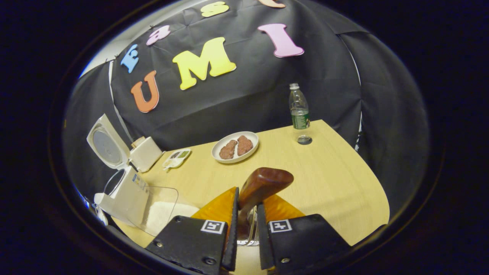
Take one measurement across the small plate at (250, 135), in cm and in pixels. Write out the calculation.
True size ≈ 19.6 cm
Edges: (212, 156), (258, 138)
Size in pixels = sqrt((258 - 212)^2 + (156 - 138)^2) = 49 px
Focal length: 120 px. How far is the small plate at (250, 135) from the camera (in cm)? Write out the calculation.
Depth = focal length * true size / size in pixels = 120 * 19.6 / 49 = 48.0 cm
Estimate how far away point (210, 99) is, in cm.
60.9
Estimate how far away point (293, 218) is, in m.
0.066
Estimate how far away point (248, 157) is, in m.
0.422
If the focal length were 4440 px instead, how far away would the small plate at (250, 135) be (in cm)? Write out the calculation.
Depth = focal length * true size / size in pixels = 4440 * 19.6 / 49 = 1776.0 cm
